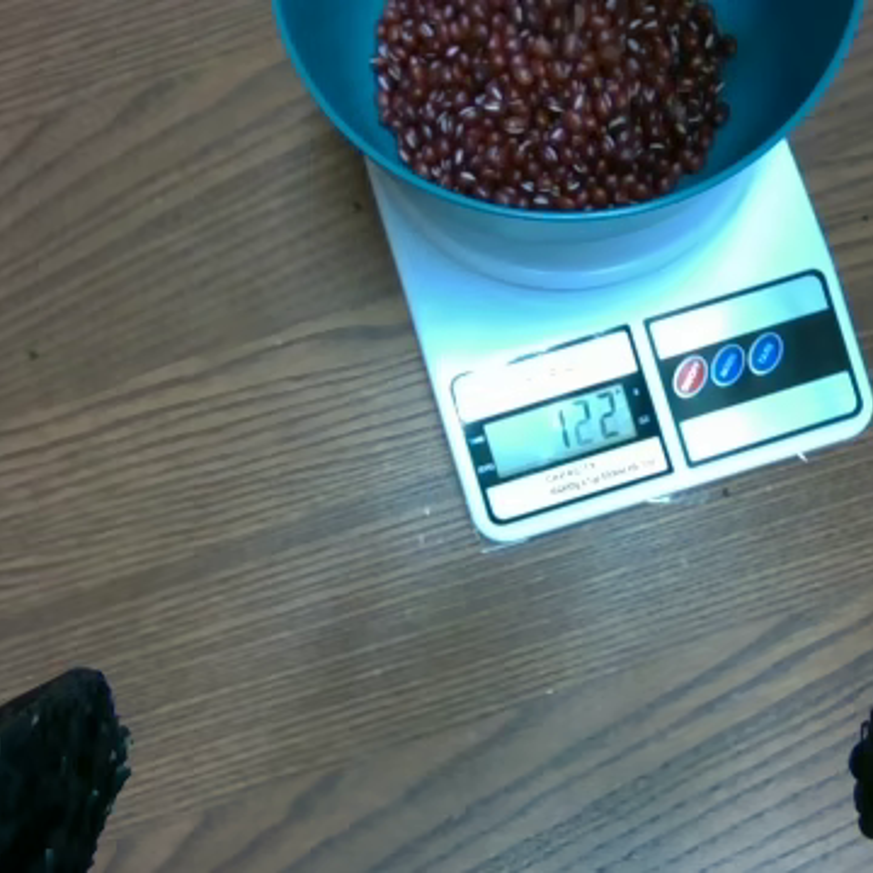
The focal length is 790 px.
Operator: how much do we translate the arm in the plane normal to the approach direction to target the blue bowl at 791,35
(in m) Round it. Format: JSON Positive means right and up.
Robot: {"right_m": 0.09, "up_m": 0.08}
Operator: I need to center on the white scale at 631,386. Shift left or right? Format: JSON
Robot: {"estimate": "right"}
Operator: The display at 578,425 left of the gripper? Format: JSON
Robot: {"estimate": false}
